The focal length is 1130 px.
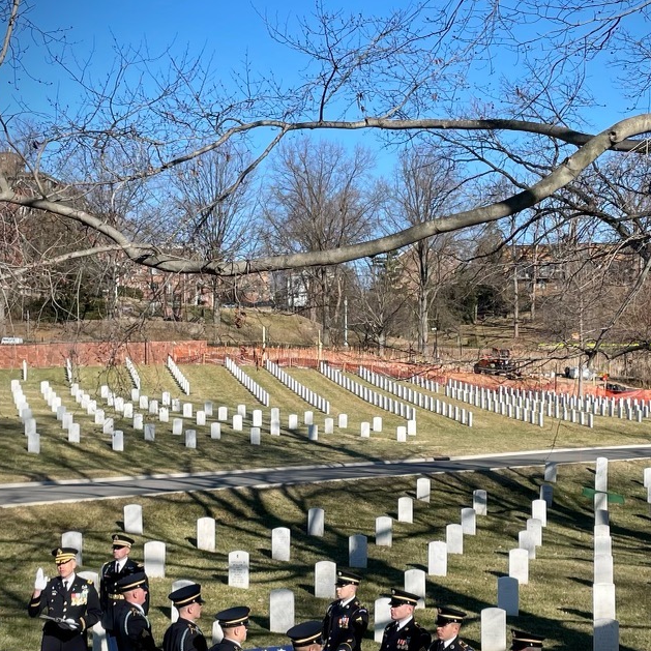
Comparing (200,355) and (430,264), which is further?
(200,355)

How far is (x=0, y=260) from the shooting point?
7056 mm

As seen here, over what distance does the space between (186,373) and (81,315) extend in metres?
41.2

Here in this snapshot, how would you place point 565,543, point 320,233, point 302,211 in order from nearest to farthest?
point 320,233, point 302,211, point 565,543

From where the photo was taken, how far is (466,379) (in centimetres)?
4422

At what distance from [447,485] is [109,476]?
7792 millimetres

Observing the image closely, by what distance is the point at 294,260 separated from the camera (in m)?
6.03

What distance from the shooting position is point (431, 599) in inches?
654

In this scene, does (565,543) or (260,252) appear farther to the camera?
(565,543)

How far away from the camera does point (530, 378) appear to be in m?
9.35

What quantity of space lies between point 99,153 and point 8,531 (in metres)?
14.0

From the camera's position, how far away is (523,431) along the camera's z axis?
39.3 metres

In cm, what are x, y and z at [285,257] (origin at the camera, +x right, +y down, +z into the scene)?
(-21, -36, 608)

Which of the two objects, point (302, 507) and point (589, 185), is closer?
point (589, 185)

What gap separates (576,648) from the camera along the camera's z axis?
1375 cm

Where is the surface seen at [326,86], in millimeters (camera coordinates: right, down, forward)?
(12, -1581, 7639)

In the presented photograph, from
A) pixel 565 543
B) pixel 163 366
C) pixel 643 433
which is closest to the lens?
pixel 565 543

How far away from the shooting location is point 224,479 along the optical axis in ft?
85.3

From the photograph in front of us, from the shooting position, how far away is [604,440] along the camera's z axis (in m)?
38.4

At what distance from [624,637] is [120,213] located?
10015mm

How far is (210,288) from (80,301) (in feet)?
5.08

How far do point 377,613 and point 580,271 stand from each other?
676 centimetres

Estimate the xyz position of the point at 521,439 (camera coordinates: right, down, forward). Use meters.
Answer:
(6.42, 3.73, 36.82)
